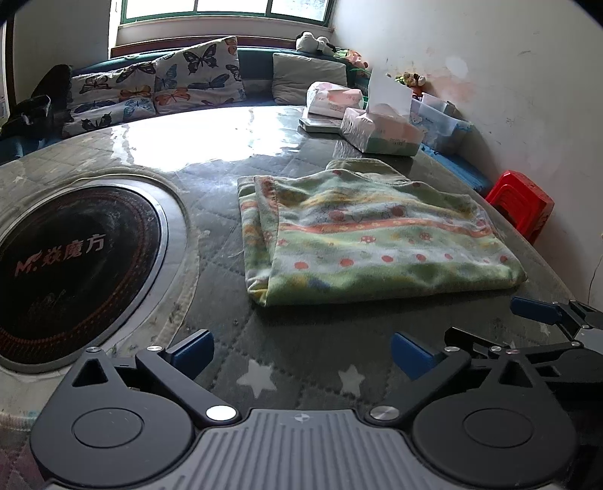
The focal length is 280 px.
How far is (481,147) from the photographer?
137.3 centimetres

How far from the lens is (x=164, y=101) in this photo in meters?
1.287

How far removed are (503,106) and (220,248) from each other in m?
1.797

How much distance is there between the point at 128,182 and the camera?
0.270 metres

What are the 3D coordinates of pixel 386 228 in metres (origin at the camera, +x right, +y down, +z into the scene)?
(0.075, -0.034, 0.244)

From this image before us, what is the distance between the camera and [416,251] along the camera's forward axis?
0.228m

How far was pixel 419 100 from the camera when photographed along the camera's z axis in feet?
4.683

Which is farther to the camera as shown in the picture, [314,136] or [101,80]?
[101,80]

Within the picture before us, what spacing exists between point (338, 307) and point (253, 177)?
17.0 cm

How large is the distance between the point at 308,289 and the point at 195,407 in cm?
12.8

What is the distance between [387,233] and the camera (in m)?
0.240

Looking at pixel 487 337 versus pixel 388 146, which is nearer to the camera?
pixel 487 337

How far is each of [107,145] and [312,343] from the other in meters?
0.422

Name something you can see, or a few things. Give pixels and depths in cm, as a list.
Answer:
- folded cloth (369,241): 22.9 cm
- counter (309,362): 17.1 cm

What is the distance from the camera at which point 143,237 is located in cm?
22.1

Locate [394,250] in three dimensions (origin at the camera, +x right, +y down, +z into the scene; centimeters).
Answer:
(7.5, -1.3, 22.2)

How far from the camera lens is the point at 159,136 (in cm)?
36.1

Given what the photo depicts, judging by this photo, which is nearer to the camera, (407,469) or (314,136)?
(407,469)
